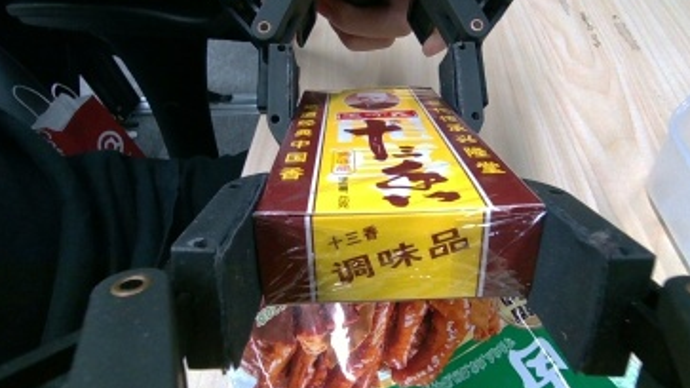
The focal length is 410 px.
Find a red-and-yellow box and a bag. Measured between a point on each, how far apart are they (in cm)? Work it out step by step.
Red-and-yellow box: pixel (398, 215), depth ≈ 7.9 cm
Bag: pixel (76, 124), depth ≈ 103.4 cm
Offset across the image ≈ 70.8 cm
Depth offset = 103.4 - 7.9 = 95.5 cm
Straight-line distance = sqrt(offset across the image^2 + depth offset^2) = sqrt(70.8^2 + 95.5^2) = 118.9 cm
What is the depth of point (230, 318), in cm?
7.0
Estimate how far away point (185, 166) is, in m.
0.389
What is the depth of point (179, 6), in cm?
34.0
